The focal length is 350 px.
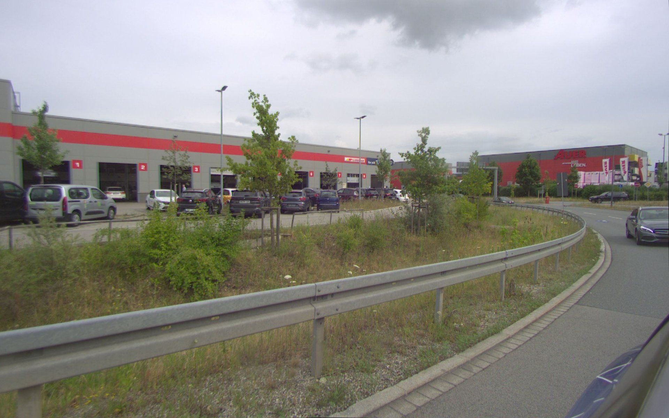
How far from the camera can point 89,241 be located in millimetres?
10747

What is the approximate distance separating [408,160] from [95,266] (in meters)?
14.8

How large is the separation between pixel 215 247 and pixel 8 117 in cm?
2617

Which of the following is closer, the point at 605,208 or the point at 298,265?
the point at 298,265

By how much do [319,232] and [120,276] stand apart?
818cm

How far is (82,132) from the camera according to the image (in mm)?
29596

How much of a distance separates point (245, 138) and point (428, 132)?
10399 mm

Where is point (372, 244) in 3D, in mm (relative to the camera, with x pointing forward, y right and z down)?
(16415, 2004, 1802)

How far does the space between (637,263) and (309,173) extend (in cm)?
3788

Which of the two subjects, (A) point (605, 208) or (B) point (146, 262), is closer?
(B) point (146, 262)

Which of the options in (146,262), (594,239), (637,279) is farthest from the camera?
(594,239)

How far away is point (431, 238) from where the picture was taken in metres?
18.6

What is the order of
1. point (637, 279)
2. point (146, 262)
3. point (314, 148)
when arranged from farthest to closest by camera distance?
point (314, 148), point (146, 262), point (637, 279)

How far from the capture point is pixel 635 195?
56.4 meters

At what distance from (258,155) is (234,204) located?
22.6 ft

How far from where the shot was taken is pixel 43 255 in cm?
913

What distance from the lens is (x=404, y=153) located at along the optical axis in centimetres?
1939

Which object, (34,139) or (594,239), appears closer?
(594,239)

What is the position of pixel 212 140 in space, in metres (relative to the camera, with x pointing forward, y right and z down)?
(36.84, -12.55, -6.56)

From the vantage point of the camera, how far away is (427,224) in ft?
63.9

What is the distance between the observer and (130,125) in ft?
105

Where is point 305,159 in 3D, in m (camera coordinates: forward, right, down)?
(44.77, -3.15, -5.74)

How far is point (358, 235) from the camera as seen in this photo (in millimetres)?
15927
